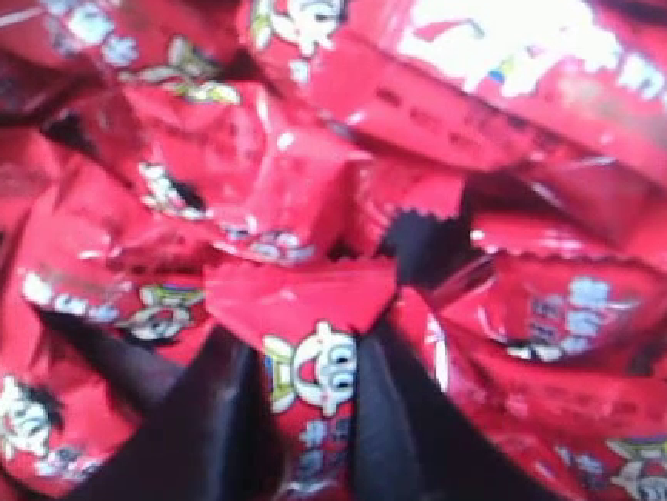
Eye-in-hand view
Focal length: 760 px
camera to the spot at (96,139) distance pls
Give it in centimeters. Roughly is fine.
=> Depth: 10 centimeters.
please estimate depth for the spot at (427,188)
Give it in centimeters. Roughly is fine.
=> The spot at (427,188) sits about 9 centimeters away.
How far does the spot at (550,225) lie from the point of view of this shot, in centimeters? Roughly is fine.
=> Maybe 9 centimeters.
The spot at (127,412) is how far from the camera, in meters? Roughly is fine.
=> Approximately 0.12 meters.
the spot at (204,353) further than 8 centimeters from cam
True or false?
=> true
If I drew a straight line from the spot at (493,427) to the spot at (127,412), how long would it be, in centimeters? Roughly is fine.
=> 5 centimeters
